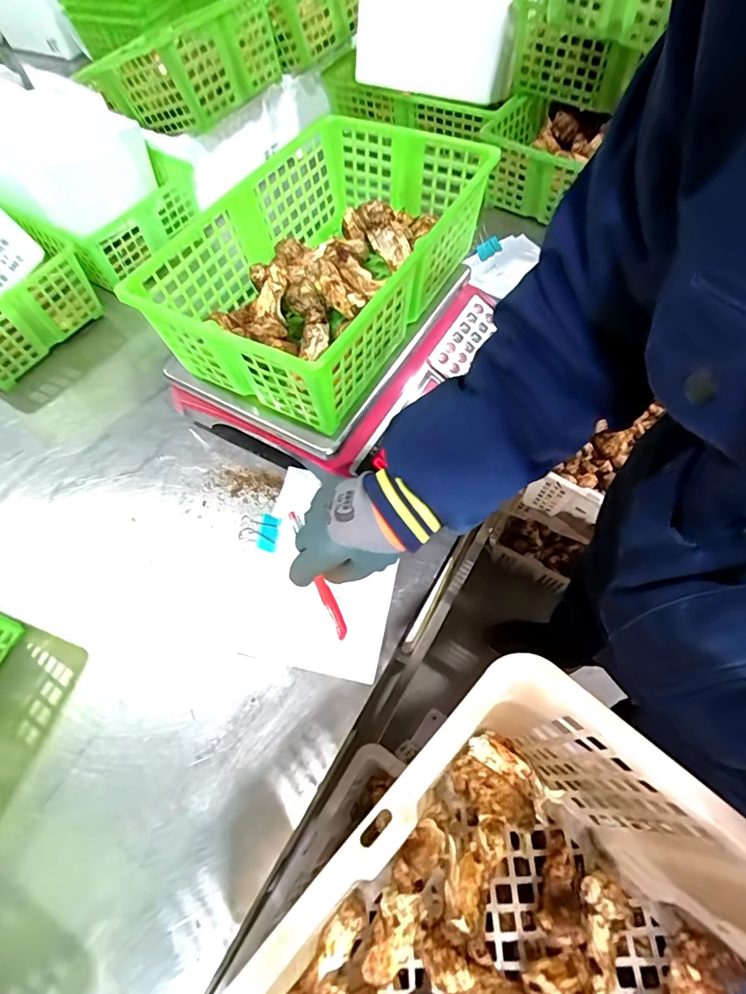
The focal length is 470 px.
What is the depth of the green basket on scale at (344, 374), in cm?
47.3
